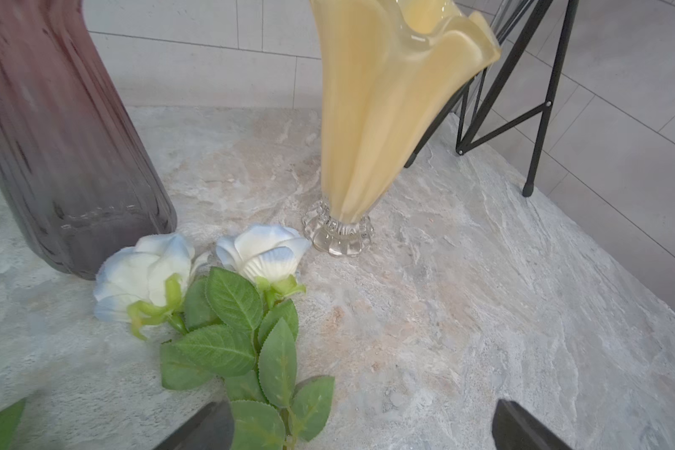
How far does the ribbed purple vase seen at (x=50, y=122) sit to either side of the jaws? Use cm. 18.4 cm to the left
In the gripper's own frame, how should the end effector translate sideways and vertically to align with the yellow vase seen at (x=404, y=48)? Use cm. 2.3 cm to the right, then 11.0 cm up
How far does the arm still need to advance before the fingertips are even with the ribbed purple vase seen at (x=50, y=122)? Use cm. 11.6 cm
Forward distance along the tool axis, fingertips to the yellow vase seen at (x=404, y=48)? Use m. 0.135 m
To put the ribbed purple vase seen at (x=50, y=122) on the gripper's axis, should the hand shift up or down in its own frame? up
